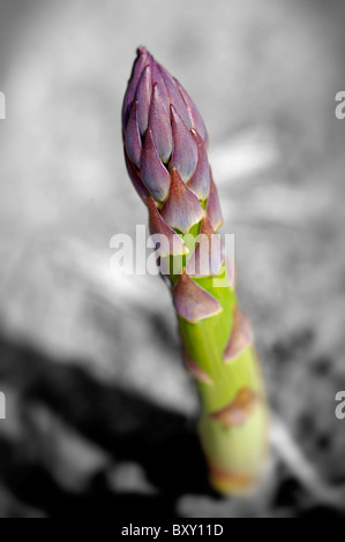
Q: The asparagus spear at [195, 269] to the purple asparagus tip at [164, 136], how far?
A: 0.029 m.
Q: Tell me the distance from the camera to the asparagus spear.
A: 0.195 m.
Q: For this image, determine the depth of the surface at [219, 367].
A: 0.214 m.
